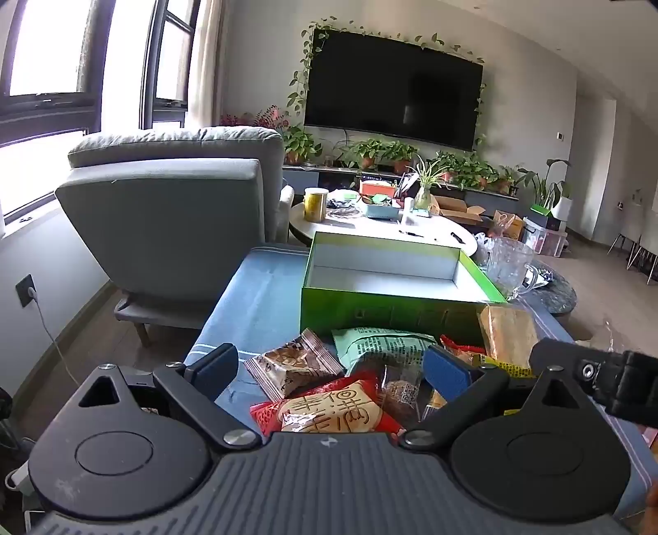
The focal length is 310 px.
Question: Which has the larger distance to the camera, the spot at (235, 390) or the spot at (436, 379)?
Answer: The spot at (235, 390).

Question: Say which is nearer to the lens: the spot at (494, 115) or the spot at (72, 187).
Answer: The spot at (72, 187).

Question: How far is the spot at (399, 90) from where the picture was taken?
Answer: 8 ft.

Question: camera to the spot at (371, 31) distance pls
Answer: 7 ft.

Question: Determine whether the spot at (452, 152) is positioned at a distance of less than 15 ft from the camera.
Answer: Yes.

